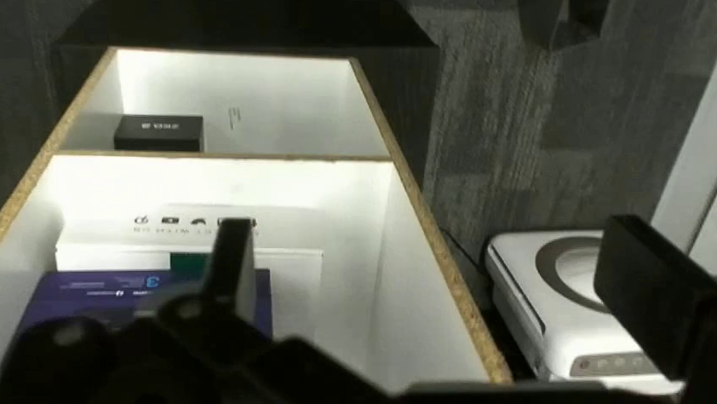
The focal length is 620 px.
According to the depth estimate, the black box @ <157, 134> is 64.9 cm from the camera.
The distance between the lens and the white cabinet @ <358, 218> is 49.7 cm.
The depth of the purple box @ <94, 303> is 40.7 cm.
